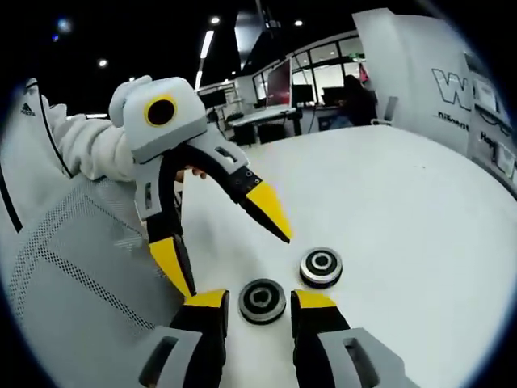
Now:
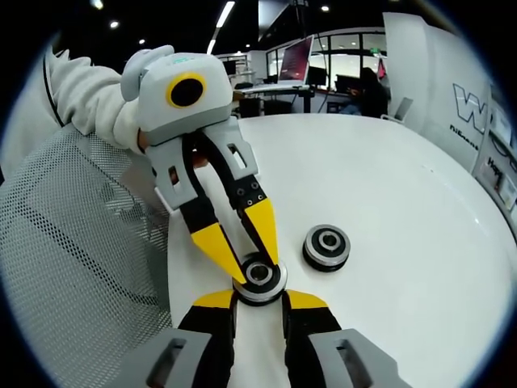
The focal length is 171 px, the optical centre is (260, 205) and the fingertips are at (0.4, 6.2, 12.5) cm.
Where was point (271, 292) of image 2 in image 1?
[273, 311]
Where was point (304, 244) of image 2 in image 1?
[300, 267]
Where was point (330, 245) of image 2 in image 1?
[323, 265]
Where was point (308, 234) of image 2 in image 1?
[302, 258]
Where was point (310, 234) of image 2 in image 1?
[304, 258]
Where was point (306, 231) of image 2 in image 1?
[300, 255]
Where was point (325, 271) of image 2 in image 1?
[321, 288]
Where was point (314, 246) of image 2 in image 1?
[308, 268]
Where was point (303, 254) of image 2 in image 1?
[300, 275]
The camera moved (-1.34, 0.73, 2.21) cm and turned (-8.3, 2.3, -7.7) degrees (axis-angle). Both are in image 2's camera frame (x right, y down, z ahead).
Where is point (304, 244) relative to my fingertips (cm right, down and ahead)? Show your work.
In image 1: (300, 267)
Lens distortion: small
With the camera's turn undone = (300, 267) rotated by (8.3, -2.3, 7.7) degrees = (285, 244)
Shift in x = 285 - 304 = -19 px
Pixels from centre = 285 - 260 = 25 px
Depth = (focal length · move right - pixels from centre · move ahead) / shift = (171 · (-1.34) - 25 · 2.21) / (-19) = (-229.14 - 55.25) / (-19) = -284.39 / (-19) = 15.0 cm
Right of the camera ≈ 4.0 cm
Down from the camera ≈ 3.5 cm
Offset = (right, down, depth) - fingertips = (4.0, 3.5, 15.0) - (0.4, 6.2, 12.5) = (3.6, -2.7, 2.5) cm
Is that point where the fingertips would close? no
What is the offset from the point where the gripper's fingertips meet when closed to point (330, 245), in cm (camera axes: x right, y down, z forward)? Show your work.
In image 1: (323, 265)
Lens distortion: small
With the camera's turn undone = (323, 265) rotated by (8.3, -2.3, 7.7) degrees = (306, 245)
Shift in x = 306 - 330 = -24 px
Pixels from centre = 306 - 260 = 46 px
Depth = (focal length · move right - pixels from centre · move ahead) / shift = (171 · (-1.34) - 46 · 2.21) / (-24) = (-229.14 - 101.66) / (-24) = -330.8 / (-24) = 13.8 cm
Right of the camera ≈ 6.2 cm
Down from the camera ≈ 3.4 cm
Offset = (right, down, depth) - fingertips = (6.2, 3.4, 13.8) - (0.4, 6.2, 12.5) = (5.8, -2.8, 1.3) cm
Is that point where the fingertips would close? no
